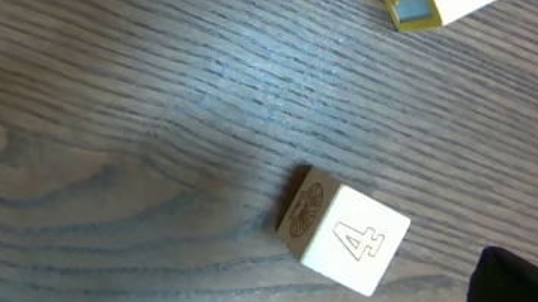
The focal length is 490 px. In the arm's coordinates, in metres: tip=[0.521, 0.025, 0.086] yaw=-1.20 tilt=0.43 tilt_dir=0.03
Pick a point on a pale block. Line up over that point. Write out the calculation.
Pale block: pixel (343, 230)
Where the gripper would land: (170, 181)
Error right in the picture ~ 0.055 m
Error up in the picture ~ -0.012 m
Picture right, in the arm's axes = (cos(yaw), sin(yaw)) = (cos(-1.20), sin(-1.20)) = (0.362, -0.932)
Picture up, in the arm's axes = (-sin(yaw), cos(yaw)) = (0.932, 0.362)
Move = error right * picture right + error up * picture up = 0.055 * (0.362, -0.932) + (-0.012) * (0.932, 0.362) = (0.009, -0.056) m
Goal = tip + move = (0.521, 0.025) + (0.009, -0.056) = (0.530, -0.031) m
Distance to move = sqrt(0.009**2 + (-0.056)**2) = 0.057 m
Lined up already (within 0.02 m)? 0.057 >= 0.02, so no
